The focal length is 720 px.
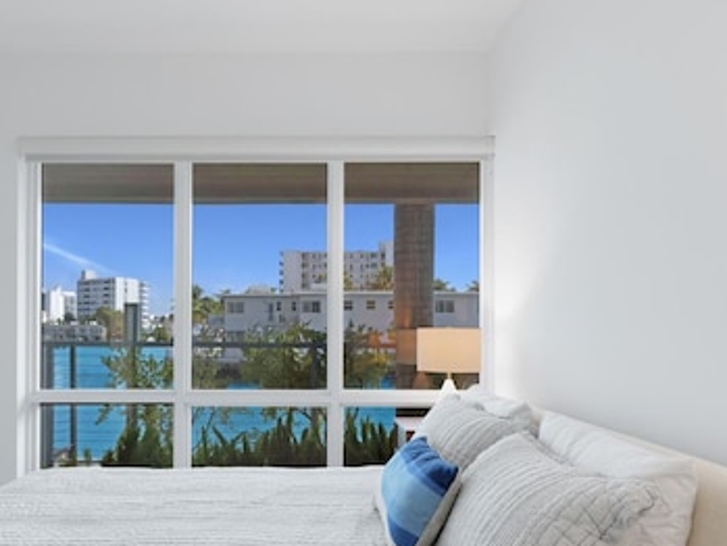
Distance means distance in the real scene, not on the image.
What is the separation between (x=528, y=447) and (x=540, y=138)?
1.74 metres

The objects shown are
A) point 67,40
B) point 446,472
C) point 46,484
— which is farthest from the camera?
point 67,40

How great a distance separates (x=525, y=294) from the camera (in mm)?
3382

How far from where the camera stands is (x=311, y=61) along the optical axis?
399cm

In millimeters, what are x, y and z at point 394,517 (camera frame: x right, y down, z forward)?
(75, 612, 1769)

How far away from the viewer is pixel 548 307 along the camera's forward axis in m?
3.03

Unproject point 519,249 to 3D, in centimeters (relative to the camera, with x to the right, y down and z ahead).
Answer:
(73, -11, 349)

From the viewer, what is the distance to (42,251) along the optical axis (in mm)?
3980

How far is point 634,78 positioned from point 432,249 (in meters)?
1.94

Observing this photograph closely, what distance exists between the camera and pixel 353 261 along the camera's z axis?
4.08 m

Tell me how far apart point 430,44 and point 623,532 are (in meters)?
3.11

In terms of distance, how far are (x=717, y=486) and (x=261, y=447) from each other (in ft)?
9.57

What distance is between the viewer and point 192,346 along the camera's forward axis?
3.99 m

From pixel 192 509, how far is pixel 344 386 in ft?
6.54

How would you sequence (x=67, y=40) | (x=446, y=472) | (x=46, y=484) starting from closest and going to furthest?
(x=446, y=472) < (x=46, y=484) < (x=67, y=40)

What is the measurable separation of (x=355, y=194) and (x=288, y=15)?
1.03 m

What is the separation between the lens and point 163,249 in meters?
4.02

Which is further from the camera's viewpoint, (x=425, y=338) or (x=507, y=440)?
(x=425, y=338)

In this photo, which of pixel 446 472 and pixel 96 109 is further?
pixel 96 109

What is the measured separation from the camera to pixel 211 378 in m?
4.00

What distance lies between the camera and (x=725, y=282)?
1748 millimetres

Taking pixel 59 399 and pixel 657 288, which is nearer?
pixel 657 288

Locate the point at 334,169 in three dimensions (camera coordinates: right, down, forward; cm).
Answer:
(-17, -57, 405)
